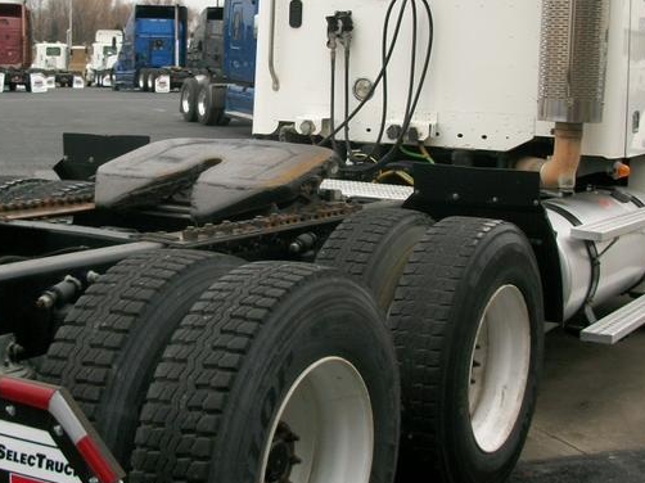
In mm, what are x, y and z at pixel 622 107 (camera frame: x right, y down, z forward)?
(1539, -694, 5993)

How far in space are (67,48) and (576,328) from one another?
4708 centimetres

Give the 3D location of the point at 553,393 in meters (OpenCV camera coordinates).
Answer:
(1.19, 0.79, 6.04)

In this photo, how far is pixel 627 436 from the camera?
5384 mm

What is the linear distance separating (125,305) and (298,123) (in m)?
3.56

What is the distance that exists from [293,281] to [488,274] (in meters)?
1.36

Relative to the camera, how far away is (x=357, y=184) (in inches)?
221

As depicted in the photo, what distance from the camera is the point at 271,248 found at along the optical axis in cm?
436

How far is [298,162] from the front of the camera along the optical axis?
15.3ft

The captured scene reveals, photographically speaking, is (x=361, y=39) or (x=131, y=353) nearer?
(x=131, y=353)

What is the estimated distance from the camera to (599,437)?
17.5 feet

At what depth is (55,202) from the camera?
15.2ft

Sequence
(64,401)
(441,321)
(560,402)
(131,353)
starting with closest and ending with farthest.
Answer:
(64,401), (131,353), (441,321), (560,402)

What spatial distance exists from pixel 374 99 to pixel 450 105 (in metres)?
0.44

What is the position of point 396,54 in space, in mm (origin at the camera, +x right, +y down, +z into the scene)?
(397, -1012, 6167)

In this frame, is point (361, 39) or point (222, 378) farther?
point (361, 39)

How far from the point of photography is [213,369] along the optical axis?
2.74 metres

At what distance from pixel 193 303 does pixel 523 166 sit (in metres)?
3.39

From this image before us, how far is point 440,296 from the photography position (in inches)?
157

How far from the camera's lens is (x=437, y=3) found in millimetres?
6005

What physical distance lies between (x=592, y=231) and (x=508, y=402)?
124 cm

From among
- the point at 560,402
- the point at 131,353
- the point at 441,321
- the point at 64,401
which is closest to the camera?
the point at 64,401

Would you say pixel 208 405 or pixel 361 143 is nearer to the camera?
pixel 208 405
